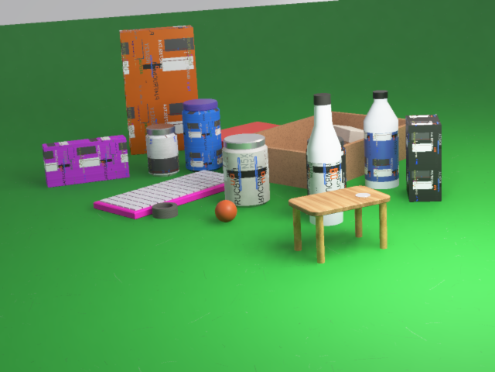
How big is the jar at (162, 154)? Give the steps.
Actual size ≈ 11.4 cm
Opposite edges: (160, 124), (164, 176)
Apparent size = √((164 - 160)² + (176 - 124)²) = 52 px
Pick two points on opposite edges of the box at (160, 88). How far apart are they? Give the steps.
Actual size ≈ 17.3 cm
Opposite edges: (124, 92), (196, 86)
Apparent size = √((196 - 124)² + (92 - 86)²) = 72 px
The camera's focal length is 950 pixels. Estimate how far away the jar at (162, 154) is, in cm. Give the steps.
Distance = focal length · actual size / apparent size = 950 · 11.4 / 52 = 208.3 cm
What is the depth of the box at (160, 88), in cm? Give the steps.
Distance = focal length · actual size / apparent size = 950 · 17.3 / 72 = 228.3 cm
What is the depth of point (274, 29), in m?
5.013
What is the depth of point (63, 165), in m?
2.062
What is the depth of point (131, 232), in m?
1.718
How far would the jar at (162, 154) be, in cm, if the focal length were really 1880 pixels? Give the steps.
Distance = focal length · actual size / apparent size = 1880 · 11.4 / 52 = 412.2 cm
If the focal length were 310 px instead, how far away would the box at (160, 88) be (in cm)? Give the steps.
Distance = focal length · actual size / apparent size = 310 · 17.3 / 72 = 74.5 cm
